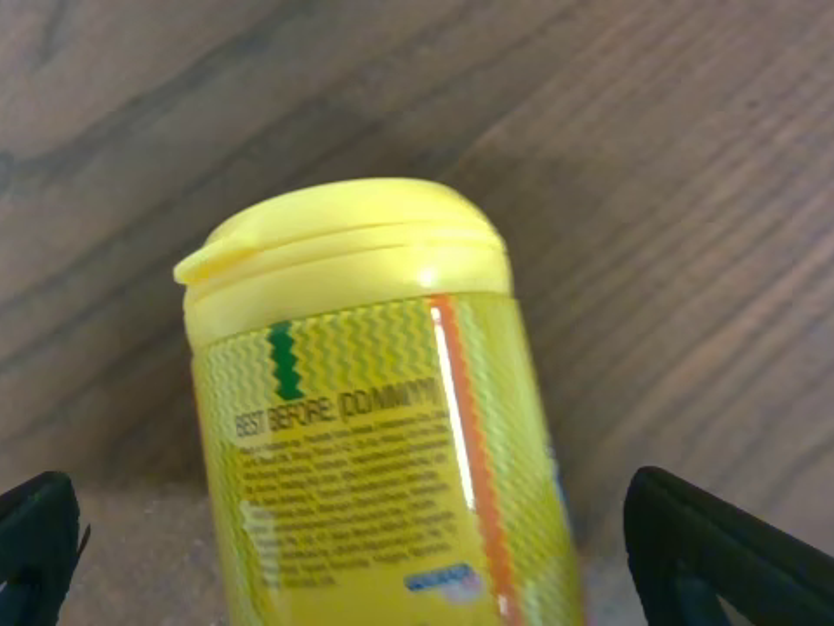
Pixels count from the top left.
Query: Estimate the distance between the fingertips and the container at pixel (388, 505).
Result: 2.7 centimeters
